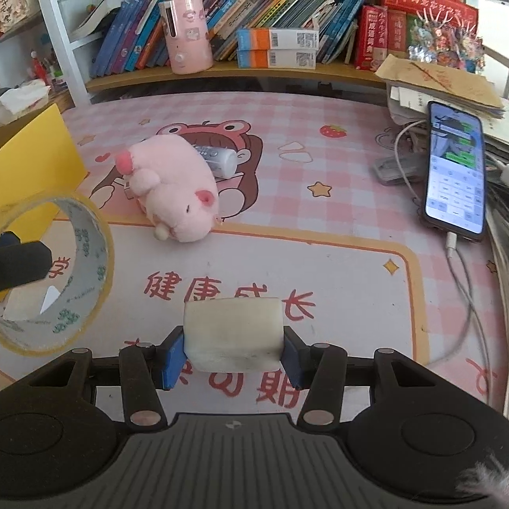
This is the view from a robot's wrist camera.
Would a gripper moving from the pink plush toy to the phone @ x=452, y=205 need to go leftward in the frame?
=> no
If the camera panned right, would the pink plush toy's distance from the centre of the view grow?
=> yes
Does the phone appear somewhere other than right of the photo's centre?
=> no
